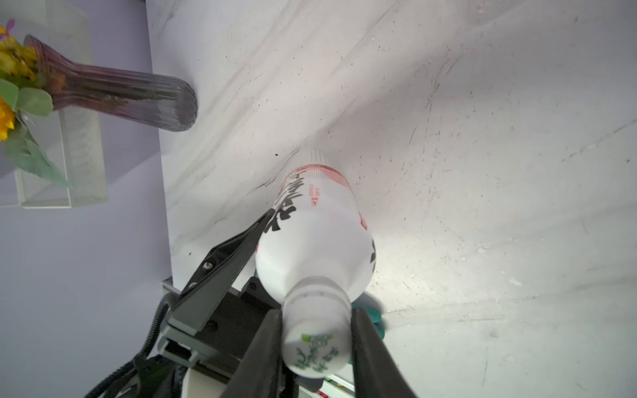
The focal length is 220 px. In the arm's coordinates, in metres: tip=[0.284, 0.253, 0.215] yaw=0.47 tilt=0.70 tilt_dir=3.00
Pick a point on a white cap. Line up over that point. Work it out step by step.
White cap: pixel (317, 304)
Going straight down, the gripper lands at: (415, 229)
Error right in the image: about 0.005 m (measured in the arm's xy plane; from this camera angle, the point appears left of the landing spot)
Error up in the image: about 0.012 m (measured in the arm's xy plane; from this camera angle, the point appears below the landing spot)
Image right, in the arm's axes = (cos(yaw), sin(yaw)) = (cos(0.47), sin(0.47)) = (0.892, 0.453)
Image up, in the arm's axes = (-sin(yaw), cos(yaw)) = (-0.453, 0.892)
Move = error right * image right + error up * image up = 0.005 * (0.892, 0.453) + 0.012 * (-0.453, 0.892) = (-0.001, 0.013) m
Target = tip + move = (0.284, 0.253) + (-0.001, 0.013) = (0.283, 0.266) m
Distance to move = sqrt((-0.001)^2 + 0.013^2) = 0.013 m
Lined up before moving (within 0.02 m)? 0.013 < 0.02, so yes
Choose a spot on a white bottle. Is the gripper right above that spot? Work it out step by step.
White bottle: pixel (315, 250)
Going straight down, the gripper lands at: (415, 229)
Error right in the image: about -0.013 m
Error up in the image: about 0.022 m (measured in the arm's xy plane; from this camera angle, the point appears below the landing spot)
Image right, in the arm's axes = (cos(yaw), sin(yaw)) = (cos(0.47), sin(0.47)) = (0.892, 0.453)
Image up, in the arm's axes = (-sin(yaw), cos(yaw)) = (-0.453, 0.892)
Move = error right * image right + error up * image up = -0.013 * (0.892, 0.453) + 0.022 * (-0.453, 0.892) = (-0.022, 0.014) m
Target = tip + move = (0.284, 0.253) + (-0.022, 0.014) = (0.262, 0.267) m
Distance to move = sqrt((-0.022)^2 + 0.014^2) = 0.026 m
Lined up (within 0.02 m)? 0.026 >= 0.02, so no
